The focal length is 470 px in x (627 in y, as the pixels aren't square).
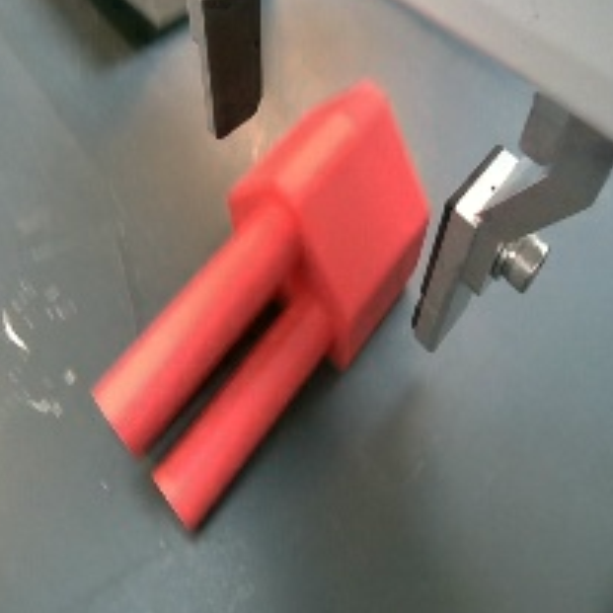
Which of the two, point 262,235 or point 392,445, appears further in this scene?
point 392,445

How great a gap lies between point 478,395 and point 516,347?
22 millimetres

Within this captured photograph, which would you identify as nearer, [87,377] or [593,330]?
[87,377]

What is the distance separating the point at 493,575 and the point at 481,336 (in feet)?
0.199

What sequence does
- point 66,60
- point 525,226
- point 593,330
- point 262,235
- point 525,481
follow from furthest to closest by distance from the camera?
point 66,60
point 593,330
point 525,481
point 262,235
point 525,226

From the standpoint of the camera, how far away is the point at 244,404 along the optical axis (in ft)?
0.430

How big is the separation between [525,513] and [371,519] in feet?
0.154

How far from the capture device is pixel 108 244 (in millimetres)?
172

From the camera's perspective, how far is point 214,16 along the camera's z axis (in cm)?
13.2

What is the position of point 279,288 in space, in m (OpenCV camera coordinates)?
(-0.009, -0.004, 0.151)

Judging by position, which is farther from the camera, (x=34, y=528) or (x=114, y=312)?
(x=114, y=312)

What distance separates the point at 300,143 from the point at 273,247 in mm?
26

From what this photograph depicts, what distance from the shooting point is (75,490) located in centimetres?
13.5

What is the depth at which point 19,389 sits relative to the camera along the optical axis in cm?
14.6

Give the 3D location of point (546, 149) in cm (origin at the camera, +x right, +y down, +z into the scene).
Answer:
(5.0, -2.5, 9.7)

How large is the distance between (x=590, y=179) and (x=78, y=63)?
218 millimetres

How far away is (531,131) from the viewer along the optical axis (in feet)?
0.323

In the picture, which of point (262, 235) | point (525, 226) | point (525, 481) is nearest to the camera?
point (525, 226)

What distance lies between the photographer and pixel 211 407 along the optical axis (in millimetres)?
133

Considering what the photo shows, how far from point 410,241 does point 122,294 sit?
3.95 inches

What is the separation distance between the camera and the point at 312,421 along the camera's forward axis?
14.9 cm

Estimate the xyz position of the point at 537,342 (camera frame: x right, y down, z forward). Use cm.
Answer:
(8.3, 0.9, 16.8)

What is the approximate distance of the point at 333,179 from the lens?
0.128m
